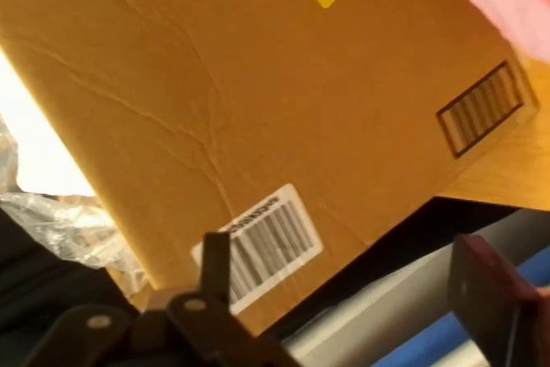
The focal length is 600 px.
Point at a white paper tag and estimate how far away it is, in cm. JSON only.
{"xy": [275, 240], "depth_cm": 35.7}
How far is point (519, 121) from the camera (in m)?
0.446
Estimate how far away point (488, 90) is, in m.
0.432
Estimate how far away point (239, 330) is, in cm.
11.2
